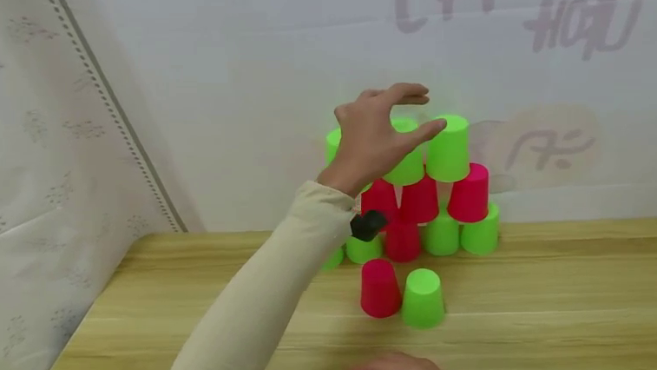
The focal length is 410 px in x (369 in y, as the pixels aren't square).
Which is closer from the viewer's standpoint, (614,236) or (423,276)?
(423,276)

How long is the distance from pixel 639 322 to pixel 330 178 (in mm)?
494

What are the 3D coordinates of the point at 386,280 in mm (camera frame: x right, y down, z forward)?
(79, 144, 547)

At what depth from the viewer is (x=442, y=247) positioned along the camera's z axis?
0.63 metres

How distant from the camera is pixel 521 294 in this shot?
57.1 cm

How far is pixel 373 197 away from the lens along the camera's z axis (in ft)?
1.88

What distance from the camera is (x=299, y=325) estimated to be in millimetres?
562

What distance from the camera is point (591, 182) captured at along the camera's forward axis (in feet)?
1.99

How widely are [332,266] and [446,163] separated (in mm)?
260

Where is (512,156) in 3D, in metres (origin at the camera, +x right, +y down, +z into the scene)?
(0.281, -0.049, 0.593)

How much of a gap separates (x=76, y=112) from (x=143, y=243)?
0.877 feet

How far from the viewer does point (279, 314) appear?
33.4 cm

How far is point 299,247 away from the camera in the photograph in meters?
0.35

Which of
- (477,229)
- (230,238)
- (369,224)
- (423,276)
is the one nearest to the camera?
(369,224)

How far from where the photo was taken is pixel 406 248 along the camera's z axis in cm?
64.3

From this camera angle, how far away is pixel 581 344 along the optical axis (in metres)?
0.50

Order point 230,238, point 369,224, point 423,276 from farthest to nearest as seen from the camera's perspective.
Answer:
1. point 230,238
2. point 423,276
3. point 369,224

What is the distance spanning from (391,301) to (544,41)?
42.5 cm

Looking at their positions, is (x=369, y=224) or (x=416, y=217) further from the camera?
(x=416, y=217)

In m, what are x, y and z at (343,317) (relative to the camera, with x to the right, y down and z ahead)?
(0.022, 0.206, 0.568)

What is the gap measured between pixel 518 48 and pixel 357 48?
0.657ft

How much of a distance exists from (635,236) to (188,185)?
72.1 centimetres
